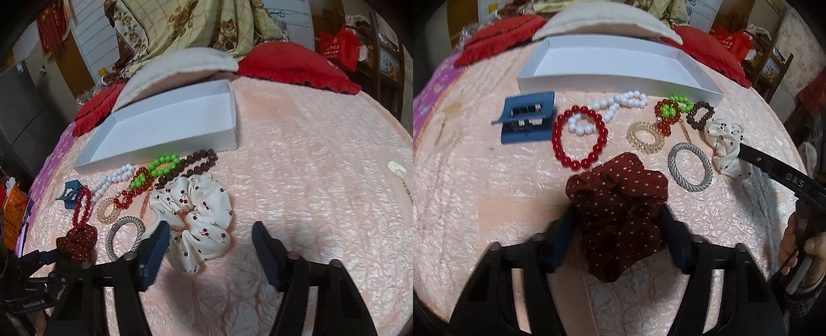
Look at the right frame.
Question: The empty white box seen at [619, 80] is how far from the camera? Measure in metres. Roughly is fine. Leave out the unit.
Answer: 0.19

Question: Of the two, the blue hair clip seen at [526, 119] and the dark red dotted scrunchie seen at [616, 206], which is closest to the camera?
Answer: dark red dotted scrunchie

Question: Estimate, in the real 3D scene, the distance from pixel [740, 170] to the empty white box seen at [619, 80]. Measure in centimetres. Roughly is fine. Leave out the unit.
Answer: 19

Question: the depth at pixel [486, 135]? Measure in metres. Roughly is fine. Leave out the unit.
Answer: 0.14

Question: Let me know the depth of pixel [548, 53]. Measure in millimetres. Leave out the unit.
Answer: 256

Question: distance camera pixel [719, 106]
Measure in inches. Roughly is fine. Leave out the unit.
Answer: 10

